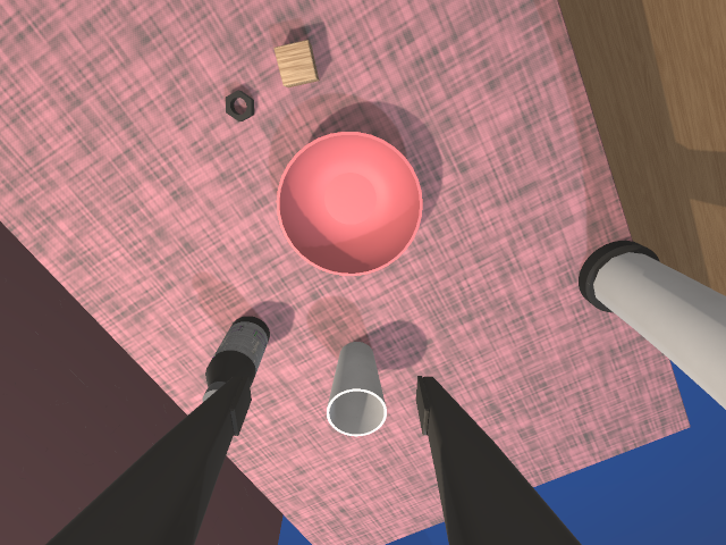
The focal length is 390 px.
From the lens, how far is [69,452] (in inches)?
21.08

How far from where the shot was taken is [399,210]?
43.3 centimetres

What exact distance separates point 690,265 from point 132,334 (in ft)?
3.403

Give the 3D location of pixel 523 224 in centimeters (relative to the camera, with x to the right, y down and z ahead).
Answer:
(19.0, -5.7, 45.9)

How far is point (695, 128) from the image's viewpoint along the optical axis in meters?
0.618

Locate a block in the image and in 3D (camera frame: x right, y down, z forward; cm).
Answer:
(296,64), at (-6.2, -19.5, 36.2)

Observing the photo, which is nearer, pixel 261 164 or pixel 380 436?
pixel 261 164

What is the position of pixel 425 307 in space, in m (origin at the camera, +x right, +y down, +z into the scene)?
(0.081, 0.045, 0.500)

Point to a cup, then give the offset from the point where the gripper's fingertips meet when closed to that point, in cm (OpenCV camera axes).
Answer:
(356, 405), offset (0.4, 11.9, 32.5)

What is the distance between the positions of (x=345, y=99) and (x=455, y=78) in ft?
0.378

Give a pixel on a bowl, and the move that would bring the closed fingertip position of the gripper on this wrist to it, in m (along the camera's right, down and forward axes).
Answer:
(349, 203), offset (-0.003, -0.123, 0.291)

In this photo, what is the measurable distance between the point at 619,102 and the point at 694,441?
5.993 ft

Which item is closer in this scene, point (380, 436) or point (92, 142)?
point (92, 142)

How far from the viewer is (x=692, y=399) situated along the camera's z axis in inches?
66.60

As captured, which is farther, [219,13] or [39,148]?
[39,148]

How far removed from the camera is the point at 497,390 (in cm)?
55.3

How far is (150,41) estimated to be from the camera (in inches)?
15.02

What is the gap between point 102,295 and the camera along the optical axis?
19.16 inches

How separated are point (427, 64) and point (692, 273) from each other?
0.788m

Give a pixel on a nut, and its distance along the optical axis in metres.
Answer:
(231, 109), 0.396 metres

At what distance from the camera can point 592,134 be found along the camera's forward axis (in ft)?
1.383

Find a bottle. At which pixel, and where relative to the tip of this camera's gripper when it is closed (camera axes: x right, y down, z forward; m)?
(237, 353), offset (-0.127, 0.044, 0.275)
